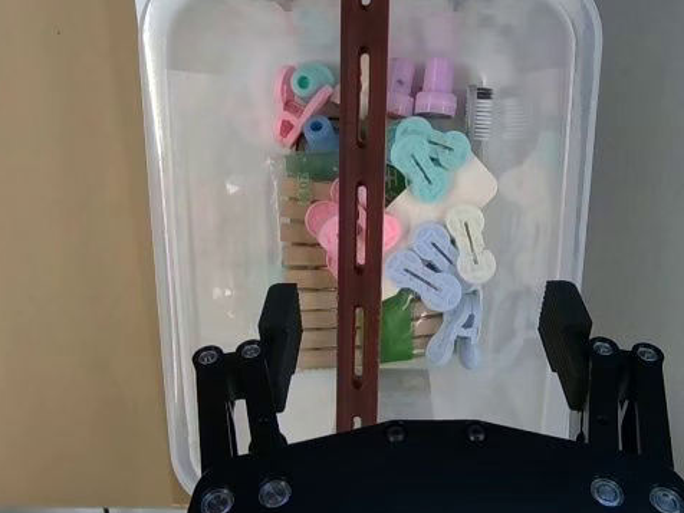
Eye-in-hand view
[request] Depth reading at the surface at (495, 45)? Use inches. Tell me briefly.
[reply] Roughly 14.5 inches.
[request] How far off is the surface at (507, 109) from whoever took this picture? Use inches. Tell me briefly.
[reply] Maybe 14.8 inches.
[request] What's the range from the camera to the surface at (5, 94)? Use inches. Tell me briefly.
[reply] Roughly 17.9 inches.
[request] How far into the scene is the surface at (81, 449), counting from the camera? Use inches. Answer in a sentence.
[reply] I'd estimate 20.8 inches.
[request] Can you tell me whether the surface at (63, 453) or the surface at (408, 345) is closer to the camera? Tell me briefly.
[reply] Closer: the surface at (408, 345)
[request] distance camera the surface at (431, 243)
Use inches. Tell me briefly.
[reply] Approximately 14.6 inches.
